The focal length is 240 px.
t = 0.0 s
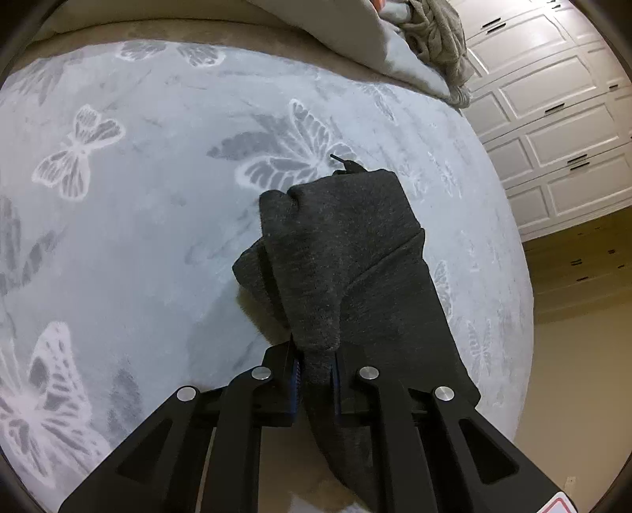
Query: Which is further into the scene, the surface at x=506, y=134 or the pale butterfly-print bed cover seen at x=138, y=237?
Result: the surface at x=506, y=134
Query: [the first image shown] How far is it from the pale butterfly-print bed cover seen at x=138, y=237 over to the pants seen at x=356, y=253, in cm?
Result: roughly 11.4 centimeters
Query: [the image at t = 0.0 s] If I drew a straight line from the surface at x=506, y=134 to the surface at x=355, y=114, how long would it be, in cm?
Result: roughly 192.0 centimeters
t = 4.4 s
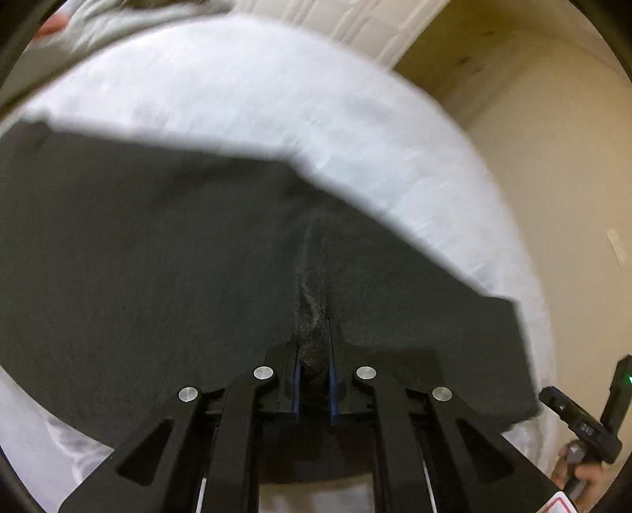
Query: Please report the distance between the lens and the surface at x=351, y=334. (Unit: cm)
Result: roughly 14.5 centimeters
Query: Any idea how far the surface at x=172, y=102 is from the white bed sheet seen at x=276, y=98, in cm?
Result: roughly 13.9 centimeters
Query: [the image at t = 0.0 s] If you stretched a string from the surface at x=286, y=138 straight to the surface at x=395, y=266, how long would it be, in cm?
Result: roughly 12.7 centimeters
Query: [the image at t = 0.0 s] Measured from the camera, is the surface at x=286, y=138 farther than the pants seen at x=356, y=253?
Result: yes
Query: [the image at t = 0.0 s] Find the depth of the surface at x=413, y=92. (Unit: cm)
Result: roughly 46.0 centimeters
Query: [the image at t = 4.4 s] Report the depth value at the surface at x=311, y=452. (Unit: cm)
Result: roughly 9.9 centimeters
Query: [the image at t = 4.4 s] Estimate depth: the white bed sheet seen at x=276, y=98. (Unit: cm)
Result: roughly 26.8 centimeters
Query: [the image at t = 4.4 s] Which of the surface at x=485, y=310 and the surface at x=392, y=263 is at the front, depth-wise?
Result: the surface at x=392, y=263
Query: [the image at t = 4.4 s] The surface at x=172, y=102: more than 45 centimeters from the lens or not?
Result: no
